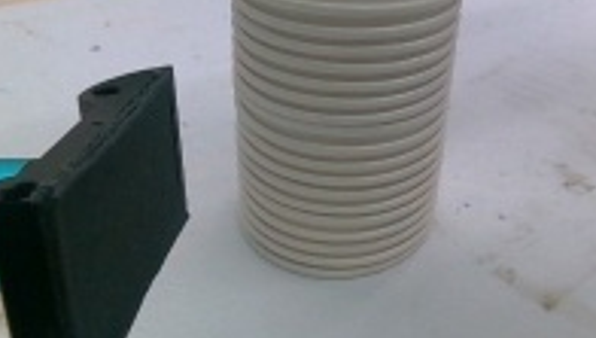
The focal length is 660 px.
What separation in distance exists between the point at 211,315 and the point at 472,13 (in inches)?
11.56

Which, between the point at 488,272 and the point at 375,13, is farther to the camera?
the point at 488,272

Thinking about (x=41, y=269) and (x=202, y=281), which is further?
(x=202, y=281)

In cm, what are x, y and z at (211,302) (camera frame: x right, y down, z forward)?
(-2.7, 4.2, 21.8)

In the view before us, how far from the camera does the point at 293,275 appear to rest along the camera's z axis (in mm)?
227

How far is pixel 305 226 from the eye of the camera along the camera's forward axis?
0.215m

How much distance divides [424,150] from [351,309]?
55mm

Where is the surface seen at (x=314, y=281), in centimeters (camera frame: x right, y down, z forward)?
(0.6, 3.7, 22.4)

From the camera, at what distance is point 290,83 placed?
0.189 m

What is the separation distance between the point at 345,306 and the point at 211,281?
45mm

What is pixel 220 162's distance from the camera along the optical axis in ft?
0.920

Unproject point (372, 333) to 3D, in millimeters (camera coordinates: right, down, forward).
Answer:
(23, 50, 206)

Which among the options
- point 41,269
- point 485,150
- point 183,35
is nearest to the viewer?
point 41,269

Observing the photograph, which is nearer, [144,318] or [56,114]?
[144,318]

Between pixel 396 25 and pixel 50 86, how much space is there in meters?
0.217

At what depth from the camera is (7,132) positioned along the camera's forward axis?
300mm

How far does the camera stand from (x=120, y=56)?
363 millimetres

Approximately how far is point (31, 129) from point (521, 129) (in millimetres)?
222

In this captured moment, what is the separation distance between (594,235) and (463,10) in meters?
0.227

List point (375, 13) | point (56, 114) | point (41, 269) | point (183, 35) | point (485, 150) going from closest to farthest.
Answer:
point (41, 269) < point (375, 13) < point (485, 150) < point (56, 114) < point (183, 35)

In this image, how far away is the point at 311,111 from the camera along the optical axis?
19.2 cm

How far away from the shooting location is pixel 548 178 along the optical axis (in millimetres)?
270

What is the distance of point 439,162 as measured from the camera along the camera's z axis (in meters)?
0.225
